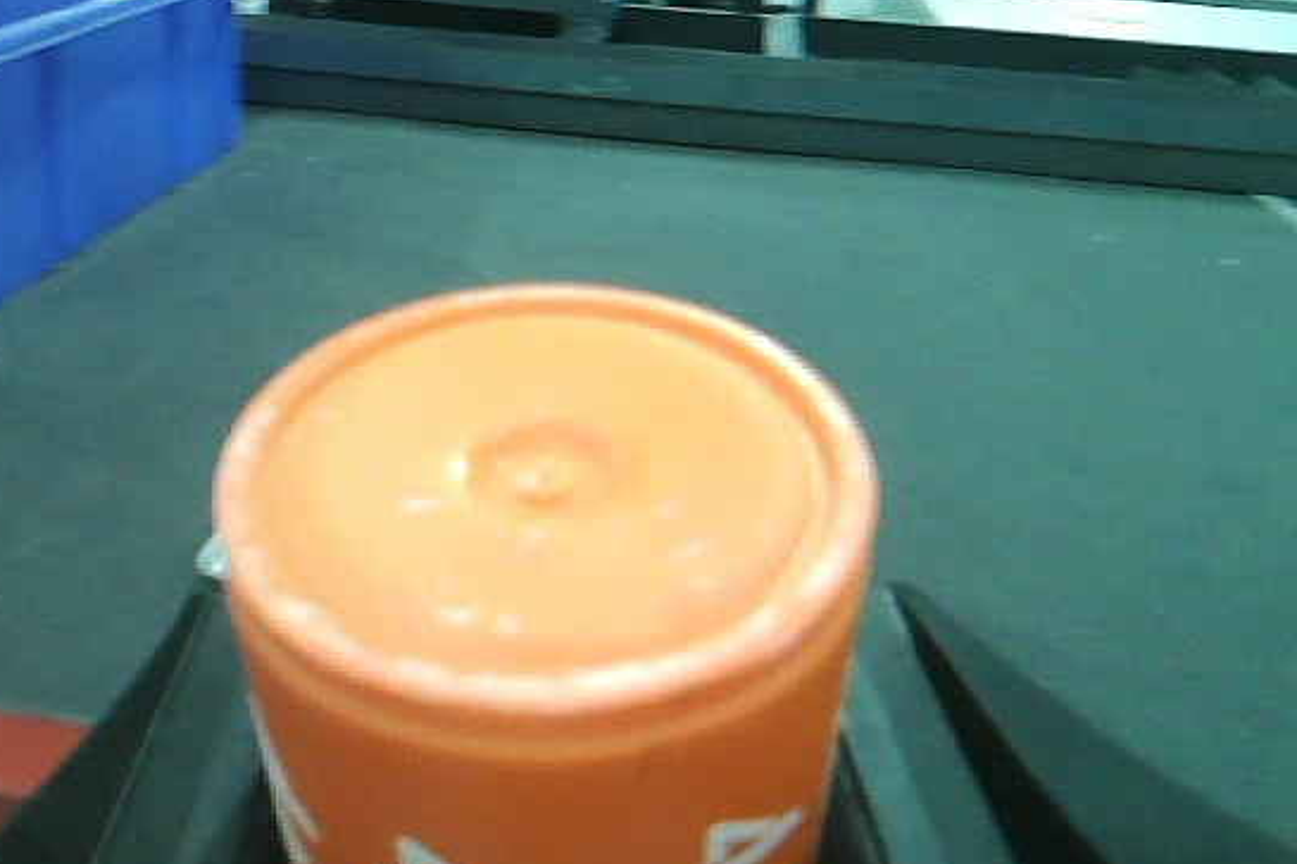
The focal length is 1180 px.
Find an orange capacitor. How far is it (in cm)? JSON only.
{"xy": [548, 529], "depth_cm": 7.8}
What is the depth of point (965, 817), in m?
0.082
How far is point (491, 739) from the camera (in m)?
0.069
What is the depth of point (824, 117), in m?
1.180
